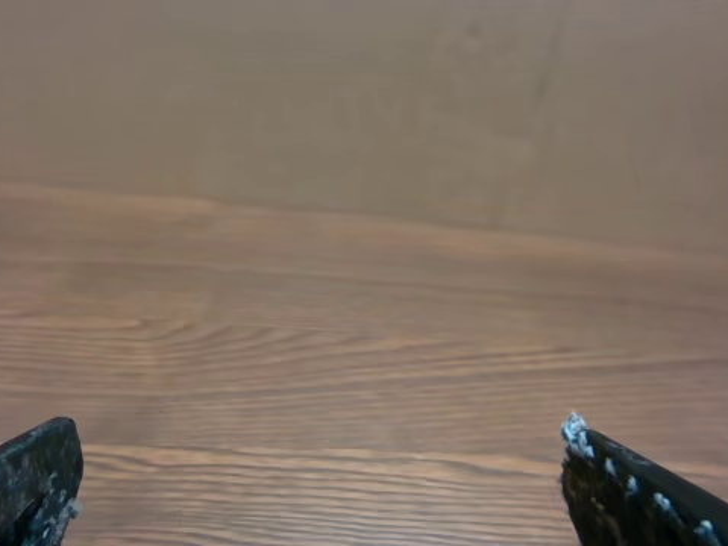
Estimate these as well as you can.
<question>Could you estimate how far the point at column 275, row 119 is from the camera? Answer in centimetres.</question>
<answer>around 57.1 centimetres</answer>
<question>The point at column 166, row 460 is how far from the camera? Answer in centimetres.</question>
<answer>around 27.7 centimetres</answer>
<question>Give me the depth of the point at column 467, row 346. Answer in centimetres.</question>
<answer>around 42.8 centimetres</answer>
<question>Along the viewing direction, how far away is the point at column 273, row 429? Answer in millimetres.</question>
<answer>around 312 millimetres</answer>
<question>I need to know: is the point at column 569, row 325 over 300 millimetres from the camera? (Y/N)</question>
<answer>Y</answer>
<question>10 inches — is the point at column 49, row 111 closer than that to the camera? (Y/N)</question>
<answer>N</answer>
